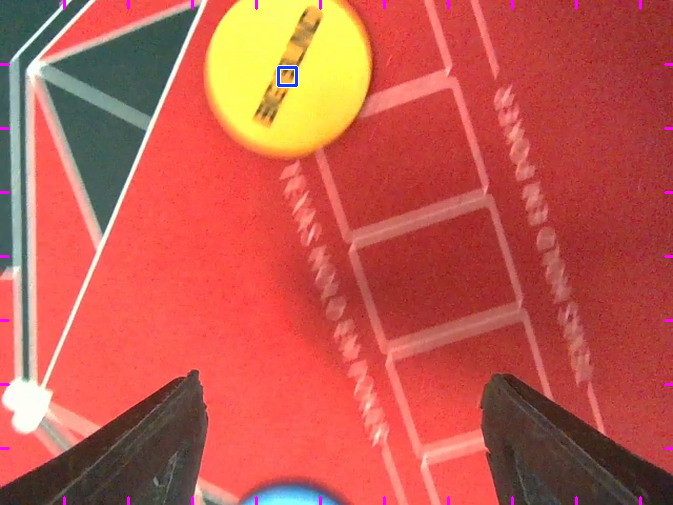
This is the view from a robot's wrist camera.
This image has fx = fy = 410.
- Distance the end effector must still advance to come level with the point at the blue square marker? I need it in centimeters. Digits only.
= 6.0
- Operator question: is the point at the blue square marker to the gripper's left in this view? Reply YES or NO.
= YES
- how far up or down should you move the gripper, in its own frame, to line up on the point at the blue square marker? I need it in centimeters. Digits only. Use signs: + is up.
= 6.6
